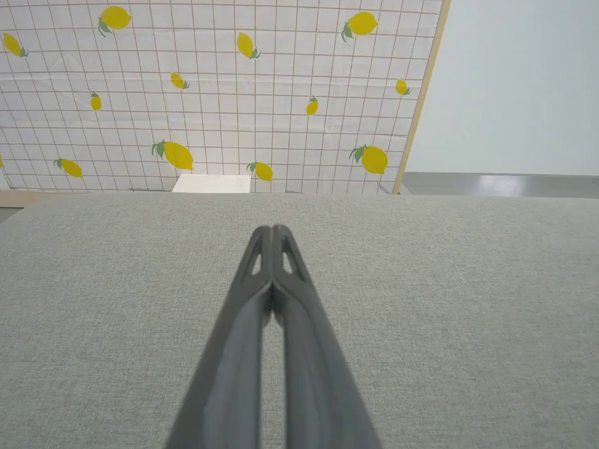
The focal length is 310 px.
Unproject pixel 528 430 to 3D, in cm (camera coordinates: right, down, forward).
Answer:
(14.4, 13.0, 20.6)

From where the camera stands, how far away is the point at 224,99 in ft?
2.612

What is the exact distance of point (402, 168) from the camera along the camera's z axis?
97.4cm

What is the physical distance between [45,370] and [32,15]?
87.0cm

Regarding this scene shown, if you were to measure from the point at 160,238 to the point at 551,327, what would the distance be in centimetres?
37.5

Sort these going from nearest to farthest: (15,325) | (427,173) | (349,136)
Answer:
(15,325), (349,136), (427,173)

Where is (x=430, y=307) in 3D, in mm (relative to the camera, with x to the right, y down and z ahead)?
(111, 71, 278)

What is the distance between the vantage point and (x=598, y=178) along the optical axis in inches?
50.95

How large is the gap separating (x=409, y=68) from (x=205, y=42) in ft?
1.718

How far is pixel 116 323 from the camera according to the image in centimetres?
23.4

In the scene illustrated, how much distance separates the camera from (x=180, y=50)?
71.3 cm

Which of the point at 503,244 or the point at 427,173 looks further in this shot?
the point at 427,173

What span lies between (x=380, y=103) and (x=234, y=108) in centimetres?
39.8

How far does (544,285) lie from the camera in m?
0.315

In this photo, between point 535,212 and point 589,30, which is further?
point 589,30

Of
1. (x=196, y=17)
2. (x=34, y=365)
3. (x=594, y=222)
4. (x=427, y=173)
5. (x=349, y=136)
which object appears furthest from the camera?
(x=427, y=173)

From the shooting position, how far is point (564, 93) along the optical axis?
107.1 centimetres

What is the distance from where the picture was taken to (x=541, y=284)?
0.316 meters

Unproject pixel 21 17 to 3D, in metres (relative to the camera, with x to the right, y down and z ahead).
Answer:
(-0.670, -0.504, 0.612)

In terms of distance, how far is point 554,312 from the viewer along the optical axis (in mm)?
288

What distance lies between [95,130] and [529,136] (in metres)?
1.446

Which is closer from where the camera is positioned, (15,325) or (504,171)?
(15,325)
